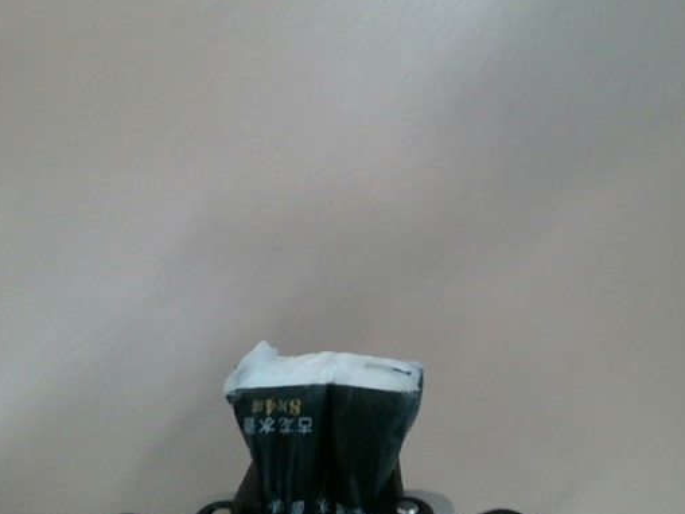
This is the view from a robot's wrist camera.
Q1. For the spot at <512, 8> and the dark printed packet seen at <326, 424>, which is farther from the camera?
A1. the spot at <512, 8>

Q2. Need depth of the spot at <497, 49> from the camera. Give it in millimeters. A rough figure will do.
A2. 253 millimeters

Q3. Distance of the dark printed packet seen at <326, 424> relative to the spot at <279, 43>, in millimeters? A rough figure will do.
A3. 201 millimeters

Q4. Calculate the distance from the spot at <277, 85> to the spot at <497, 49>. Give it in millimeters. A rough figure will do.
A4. 108 millimeters

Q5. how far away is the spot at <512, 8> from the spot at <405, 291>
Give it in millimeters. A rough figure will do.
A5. 149 millimeters

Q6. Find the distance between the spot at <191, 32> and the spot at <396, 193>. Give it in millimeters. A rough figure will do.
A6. 126 millimeters

